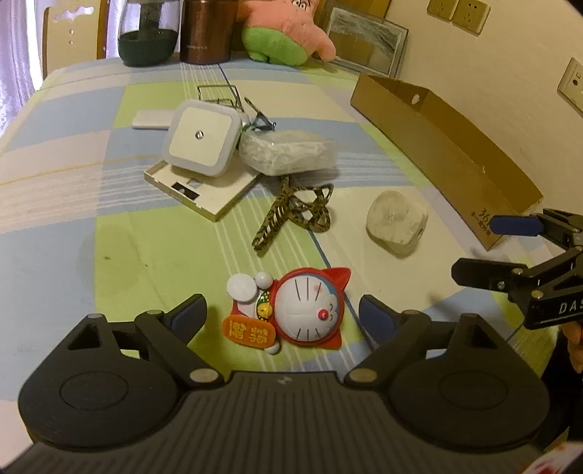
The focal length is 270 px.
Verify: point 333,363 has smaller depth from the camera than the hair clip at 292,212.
Yes.
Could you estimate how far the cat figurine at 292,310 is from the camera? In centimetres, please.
Approx. 14.1 cm.
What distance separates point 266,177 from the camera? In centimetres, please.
Approx. 26.3 cm.
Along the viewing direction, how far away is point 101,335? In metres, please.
Approx. 0.070 m.
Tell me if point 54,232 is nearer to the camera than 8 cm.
No.
